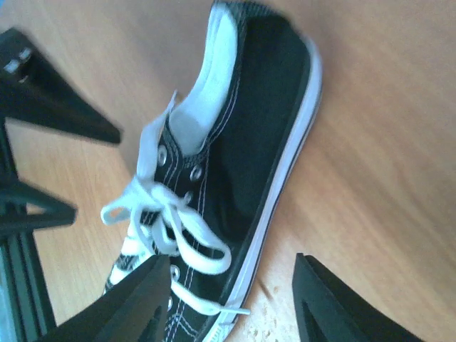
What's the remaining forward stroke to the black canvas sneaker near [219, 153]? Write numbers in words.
Three inches.
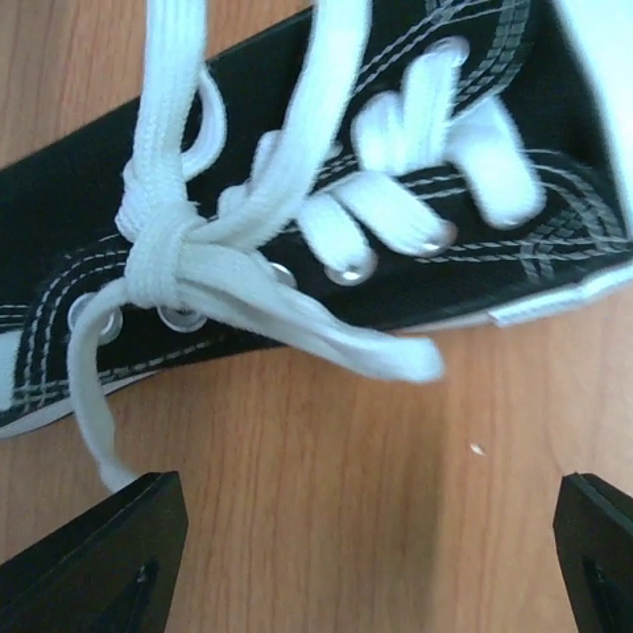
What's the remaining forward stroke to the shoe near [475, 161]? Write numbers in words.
One inch.
